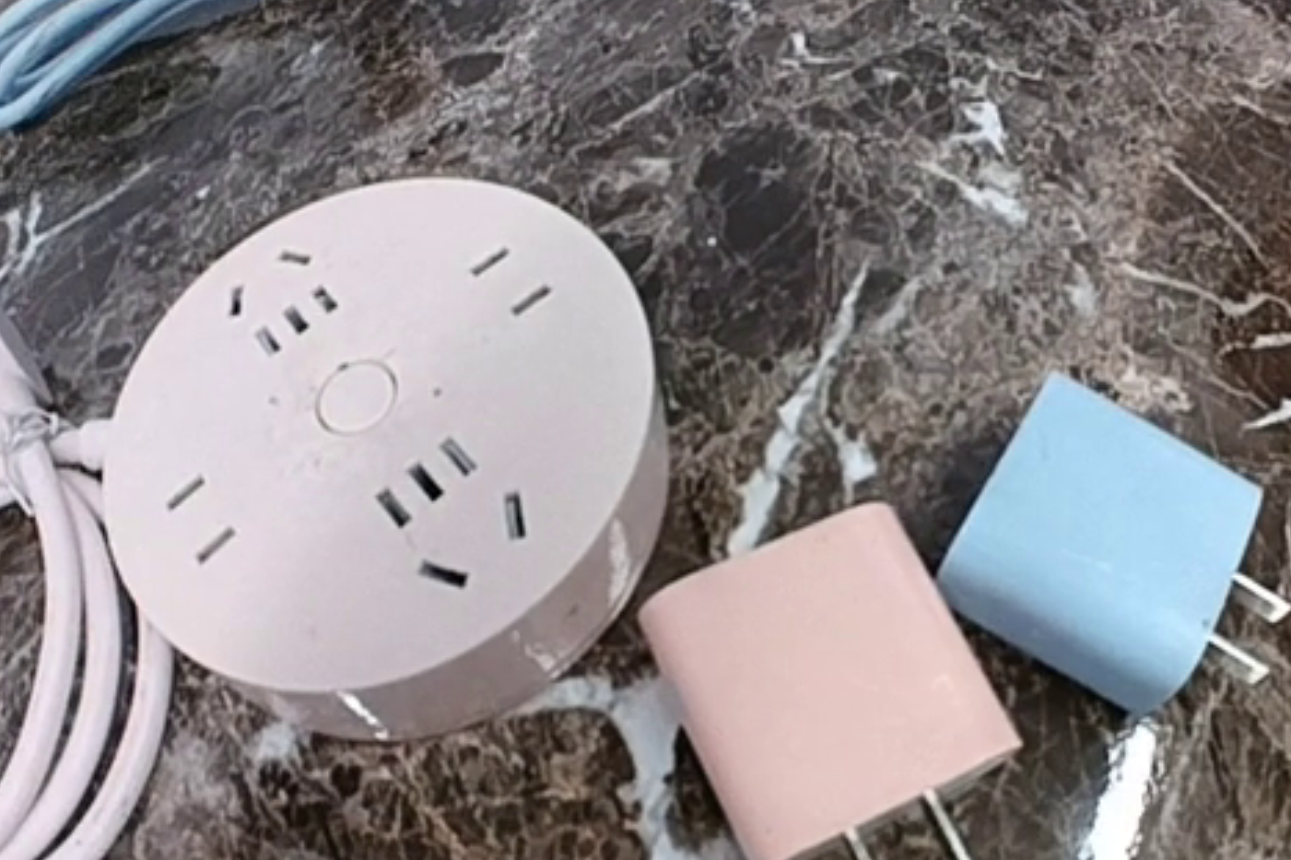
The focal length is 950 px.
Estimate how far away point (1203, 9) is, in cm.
25.7
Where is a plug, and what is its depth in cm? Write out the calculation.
Location: (814, 653)
Edges: (713, 789), (979, 666)
Size in the image = √((979 - 713)² + (789 - 666)²) = 293 px
Actual size ≈ 4.1 cm
Depth = focal length × actual size / size in the image = 950 × 4.1 / 293 = 13.3 cm
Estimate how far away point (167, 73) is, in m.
0.234
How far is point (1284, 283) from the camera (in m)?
0.201
